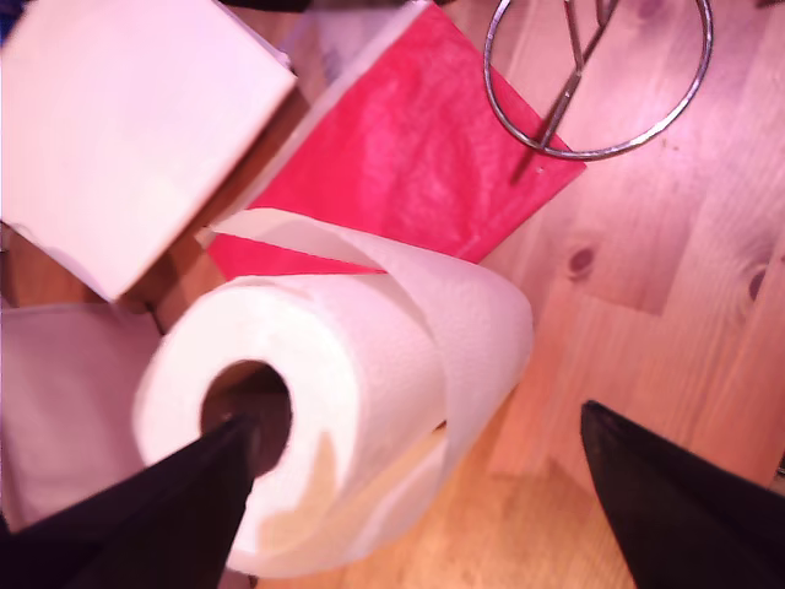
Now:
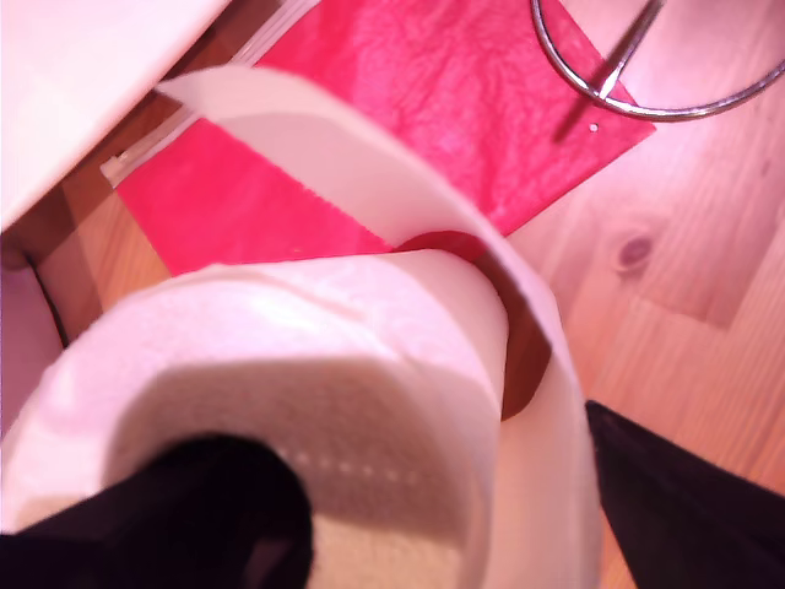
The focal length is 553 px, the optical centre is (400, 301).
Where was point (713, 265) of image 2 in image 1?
[643, 265]
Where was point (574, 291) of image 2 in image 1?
[538, 295]
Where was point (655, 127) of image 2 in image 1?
[586, 165]
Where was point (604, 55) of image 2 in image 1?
[542, 117]
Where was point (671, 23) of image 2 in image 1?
[593, 87]
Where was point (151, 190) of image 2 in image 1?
[229, 248]
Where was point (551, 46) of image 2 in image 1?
[502, 115]
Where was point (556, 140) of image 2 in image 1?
[512, 183]
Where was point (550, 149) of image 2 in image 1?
[508, 189]
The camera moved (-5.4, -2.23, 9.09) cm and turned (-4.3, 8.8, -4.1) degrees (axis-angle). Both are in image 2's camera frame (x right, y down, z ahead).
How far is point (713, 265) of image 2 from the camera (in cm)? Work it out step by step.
In image 1: (643, 265)
Lens distortion: small
Corrected for the turn = (643, 265) rotated by (4.3, -8.8, 4.1) degrees = (552, 240)
Disparity in x = 552 - 713 = -161 px
Pixels from centre = 552 - 400 = 152 px
Depth = (focal length · move right - pixels from centre · move ahead) / disparity = (553 · (-5.4) - 152 · 9.09) / (-161) = (-2986.2 - 1381.68) / (-161) = -4367.88 / (-161) = 27.1 cm
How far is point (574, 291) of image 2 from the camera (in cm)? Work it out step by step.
In image 1: (538, 295)
Lens distortion: small
Corrected for the turn = (538, 295) rotated by (4.3, -8.8, 4.1) degrees = (452, 261)
Disparity in x = 452 - 574 = -122 px
Pixels from centre = 452 - 400 = 52 px
Depth = (focal length · move right - pixels from centre · move ahead) / disparity = (553 · (-5.4) - 52 · 9.09) / (-122) = (-2986.2 - 472.68) / (-122) = -3458.88 / (-122) = 28.4 cm
